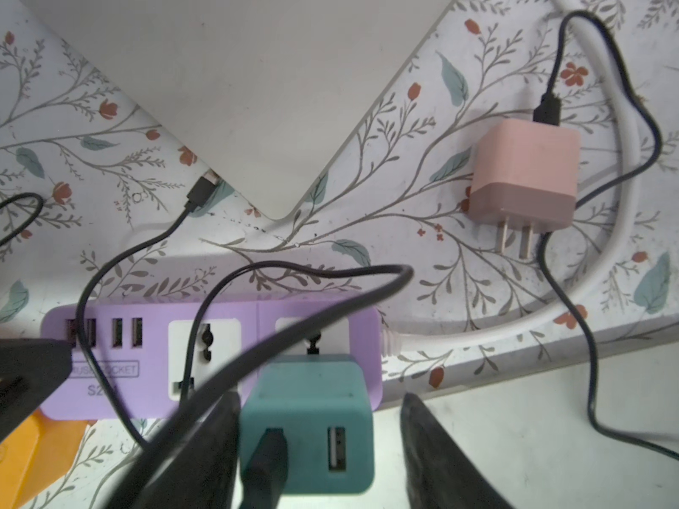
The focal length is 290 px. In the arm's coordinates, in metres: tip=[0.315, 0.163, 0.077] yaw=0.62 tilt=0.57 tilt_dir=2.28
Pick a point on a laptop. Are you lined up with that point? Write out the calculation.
Laptop: at (261, 78)
Going straight down, the gripper lands at: (322, 411)
Gap right in the picture ≈ -0.037 m
Gap up in the picture ≈ 0.142 m
Picture right, in the arm's axes = (cos(yaw), sin(yaw)) = (cos(0.62), sin(0.62)) = (0.814, 0.581)
Picture up, in the arm's axes = (-sin(yaw), cos(yaw)) = (-0.581, 0.814)
Move = gap right · picture right + gap up · picture up = -0.037 · (0.814, 0.581) + 0.142 · (-0.581, 0.814) = (-0.113, 0.094) m
Target = tip + move = (0.315, 0.163) + (-0.113, 0.094) = (0.202, 0.257) m
Distance to move = √((-0.113)² + 0.094²) = 0.147 m
Lined up (within 0.02 m)? 0.147 ≥ 0.02, so no
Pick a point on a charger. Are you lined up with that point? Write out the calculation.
Charger: at (524, 181)
Going straight down, the gripper lands at: (322, 411)
Gap right in the picture ≈ 0.095 m
Gap up in the picture ≈ 0.085 m
Picture right, in the arm's axes = (cos(yaw), sin(yaw)) = (cos(0.62), sin(0.62)) = (0.814, 0.581)
Picture up, in the arm's axes = (-sin(yaw), cos(yaw)) = (-0.581, 0.814)
Move = gap right · picture right + gap up · picture up = 0.095 · (0.814, 0.581) + 0.085 · (-0.581, 0.814) = (0.028, 0.124) m
Target = tip + move = (0.315, 0.163) + (0.028, 0.124) = (0.343, 0.287) m
Distance to move = √(0.028² + 0.124²) = 0.127 m
Lined up (within 0.02 m)? 0.127 ≥ 0.02, so no
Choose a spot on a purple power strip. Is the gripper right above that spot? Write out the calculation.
Purple power strip: at (133, 366)
Going straight down, the gripper lands at: (322, 411)
Gap right in the picture ≈ -0.090 m
Gap up in the picture ≈ 0.003 m
Picture right, in the arm's axes = (cos(yaw), sin(yaw)) = (cos(0.62), sin(0.62)) = (0.814, 0.581)
Picture up, in the arm's axes = (-sin(yaw), cos(yaw)) = (-0.581, 0.814)
Move = gap right · picture right + gap up · picture up = -0.090 · (0.814, 0.581) + 0.003 · (-0.581, 0.814) = (-0.075, -0.050) m
Target = tip + move = (0.315, 0.163) + (-0.075, -0.050) = (0.240, 0.113) m
Distance to move = √((-0.075)² + (-0.050)²) = 0.090 m
Lined up (within 0.02 m)? 0.090 ≥ 0.02, so no
